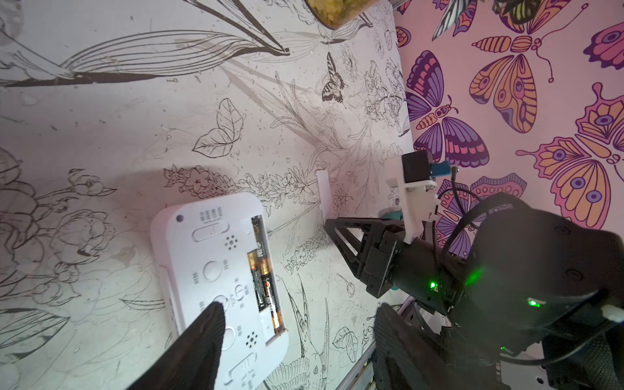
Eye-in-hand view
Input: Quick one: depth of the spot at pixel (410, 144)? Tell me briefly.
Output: Around 599 millimeters.
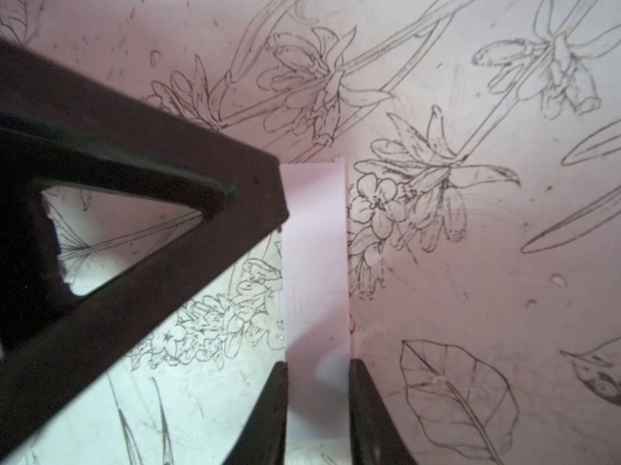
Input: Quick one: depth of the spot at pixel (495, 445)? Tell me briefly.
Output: Around 89 millimeters.
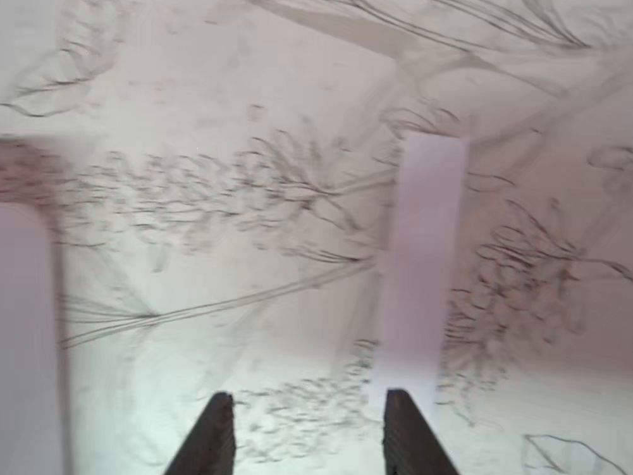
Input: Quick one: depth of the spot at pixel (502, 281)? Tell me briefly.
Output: Around 162 millimeters.
